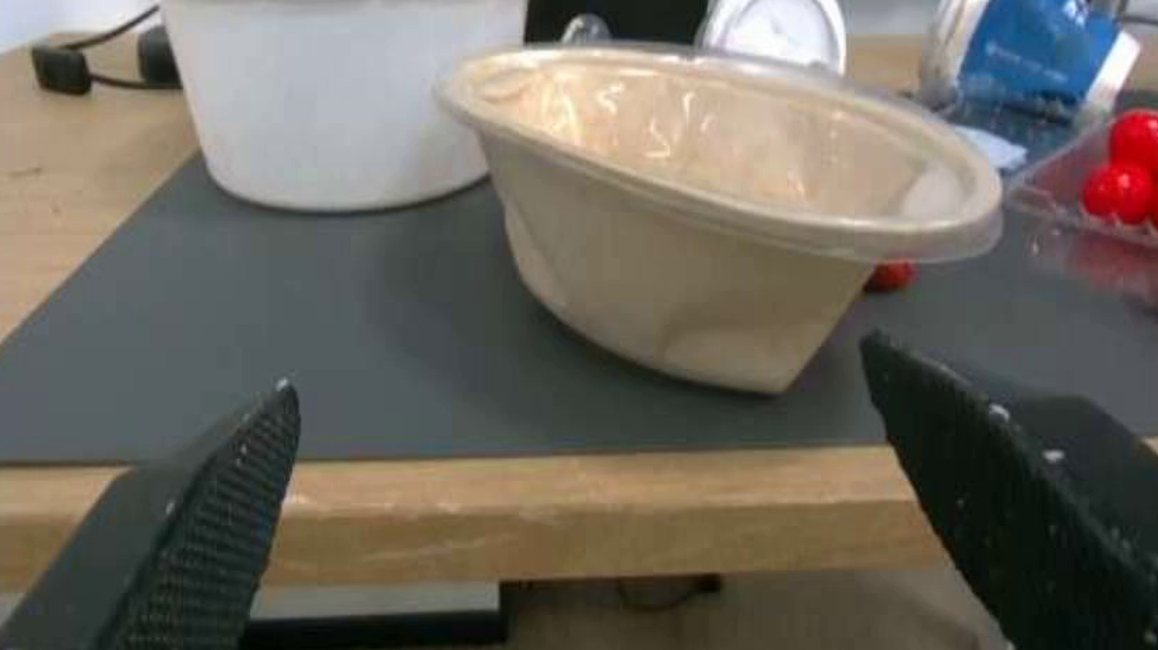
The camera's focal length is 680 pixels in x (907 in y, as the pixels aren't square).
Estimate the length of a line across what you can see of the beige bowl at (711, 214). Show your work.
Actual size ≈ 13.1 cm
Opposite edges: (680, 377), (741, 60)
Size in the image = √((741 - 680)² + (377 - 60)²) = 323 px
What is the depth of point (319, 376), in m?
0.251
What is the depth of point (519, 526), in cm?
20.2
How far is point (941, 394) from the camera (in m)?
0.097
